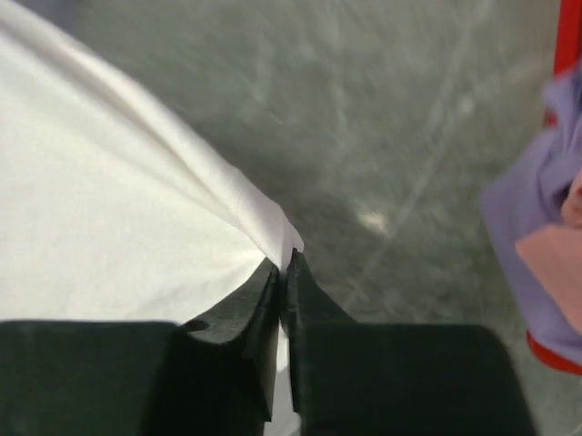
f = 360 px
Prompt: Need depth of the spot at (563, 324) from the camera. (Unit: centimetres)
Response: 24.8cm

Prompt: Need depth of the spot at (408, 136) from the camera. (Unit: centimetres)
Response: 40.6cm

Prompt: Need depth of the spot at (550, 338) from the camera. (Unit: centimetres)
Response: 25.2cm

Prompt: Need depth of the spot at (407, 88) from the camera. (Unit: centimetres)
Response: 41.5cm

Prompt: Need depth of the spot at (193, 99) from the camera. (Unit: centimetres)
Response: 54.3cm

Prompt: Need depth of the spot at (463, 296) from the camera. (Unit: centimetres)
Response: 36.0cm

